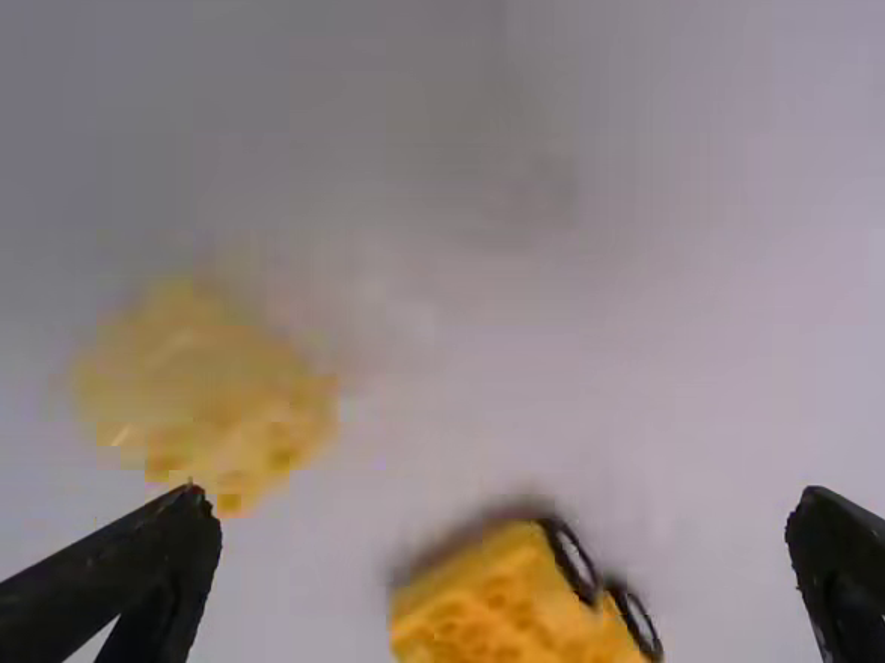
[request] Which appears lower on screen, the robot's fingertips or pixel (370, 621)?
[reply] Pixel (370, 621)
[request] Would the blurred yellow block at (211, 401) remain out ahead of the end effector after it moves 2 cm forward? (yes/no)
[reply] Yes
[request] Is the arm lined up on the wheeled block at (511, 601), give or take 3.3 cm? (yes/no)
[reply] No
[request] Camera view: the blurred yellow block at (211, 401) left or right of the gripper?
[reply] Left
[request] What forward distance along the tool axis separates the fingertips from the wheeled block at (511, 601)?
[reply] 1.7 in
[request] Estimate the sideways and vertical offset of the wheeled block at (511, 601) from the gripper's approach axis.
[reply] Right by 0.2 in and down by 3.0 in
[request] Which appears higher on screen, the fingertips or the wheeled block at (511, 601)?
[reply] The fingertips
